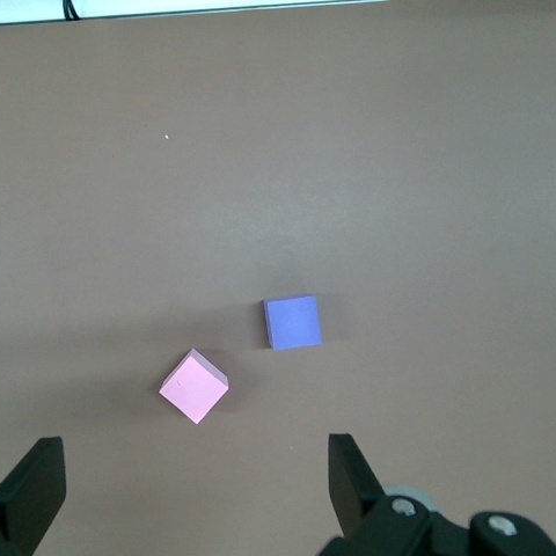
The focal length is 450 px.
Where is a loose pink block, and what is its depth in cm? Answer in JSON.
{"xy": [195, 386], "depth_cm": 54.7}
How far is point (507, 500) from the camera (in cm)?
61.5
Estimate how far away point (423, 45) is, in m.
0.598
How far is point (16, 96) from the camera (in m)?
0.592
